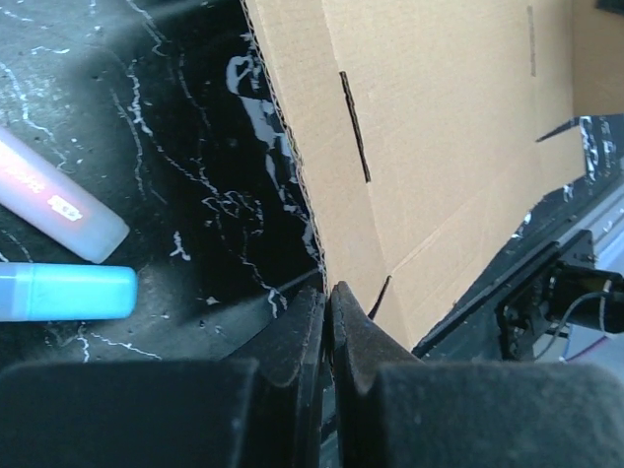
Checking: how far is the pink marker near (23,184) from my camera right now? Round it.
It's 17 centimetres away.
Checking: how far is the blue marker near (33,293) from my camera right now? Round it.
It's 17 centimetres away.
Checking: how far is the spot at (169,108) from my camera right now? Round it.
It's 21 centimetres away.
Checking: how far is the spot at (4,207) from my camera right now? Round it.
It's 18 centimetres away.
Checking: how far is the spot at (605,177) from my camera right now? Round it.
It's 53 centimetres away.
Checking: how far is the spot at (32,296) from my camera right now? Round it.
It's 17 centimetres away.
